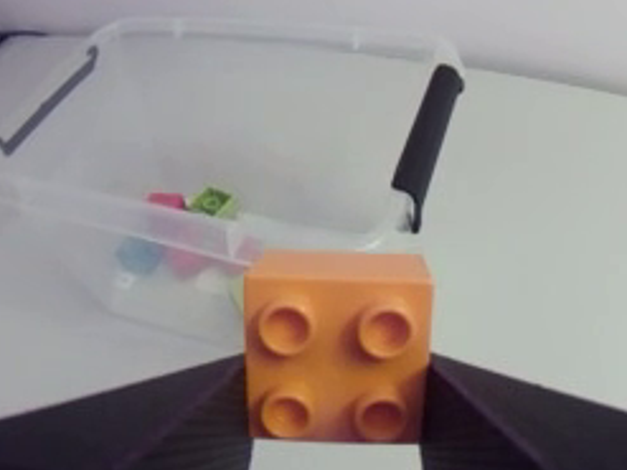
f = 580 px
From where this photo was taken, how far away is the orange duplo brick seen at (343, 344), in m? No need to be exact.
0.09 metres
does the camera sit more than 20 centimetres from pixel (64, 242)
yes
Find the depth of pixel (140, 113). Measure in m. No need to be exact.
0.48 metres
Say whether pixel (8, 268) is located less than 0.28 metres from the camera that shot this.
no
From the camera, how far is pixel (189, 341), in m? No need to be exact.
0.43 metres
